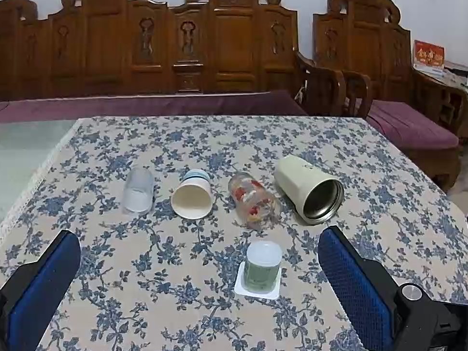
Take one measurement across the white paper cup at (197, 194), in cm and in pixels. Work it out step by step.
Actual span ~ 7.0 cm
Edges: (172, 194), (213, 194)
Span in the image = 213 - 172 = 41 px
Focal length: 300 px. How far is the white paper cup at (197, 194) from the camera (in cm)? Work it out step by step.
Depth = focal length * actual span / span in the image = 300 * 7.0 / 41 = 51.2 cm
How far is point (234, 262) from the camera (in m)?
0.423
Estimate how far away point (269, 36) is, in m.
1.491
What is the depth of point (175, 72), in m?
1.536
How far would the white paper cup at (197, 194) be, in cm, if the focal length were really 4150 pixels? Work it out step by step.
Depth = focal length * actual span / span in the image = 4150 * 7.0 / 41 = 708.5 cm
